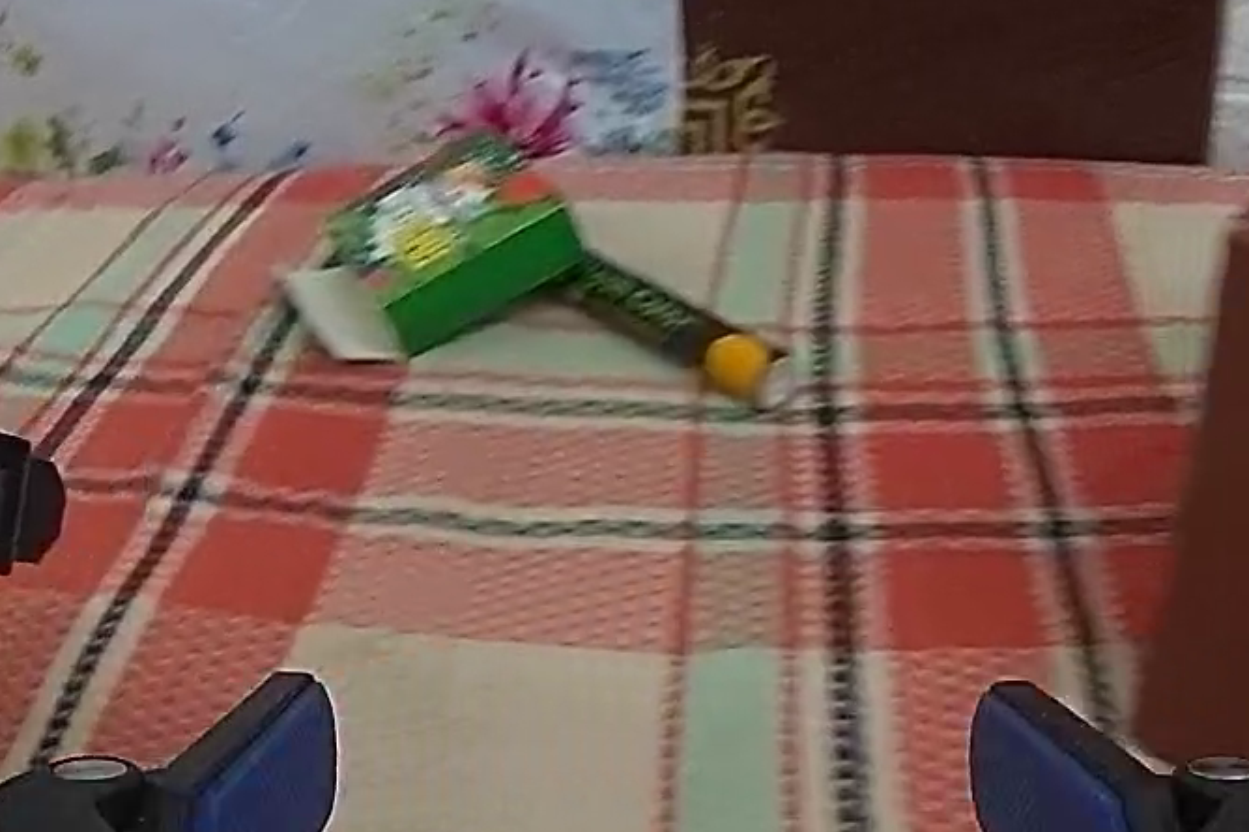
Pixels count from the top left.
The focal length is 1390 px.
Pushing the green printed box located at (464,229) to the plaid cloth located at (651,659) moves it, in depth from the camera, closer
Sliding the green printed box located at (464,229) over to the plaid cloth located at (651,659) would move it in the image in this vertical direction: down.
